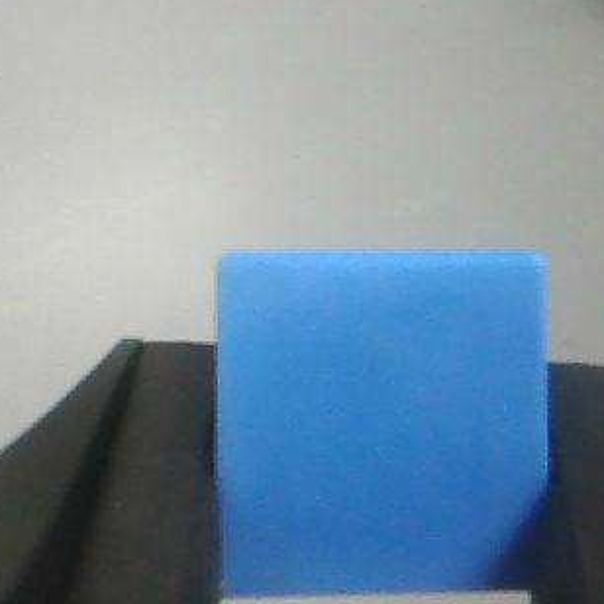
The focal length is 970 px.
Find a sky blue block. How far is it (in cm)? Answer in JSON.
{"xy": [385, 375], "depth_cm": 10.4}
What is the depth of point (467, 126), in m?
1.359
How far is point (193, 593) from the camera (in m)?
0.087
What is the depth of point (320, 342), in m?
0.104
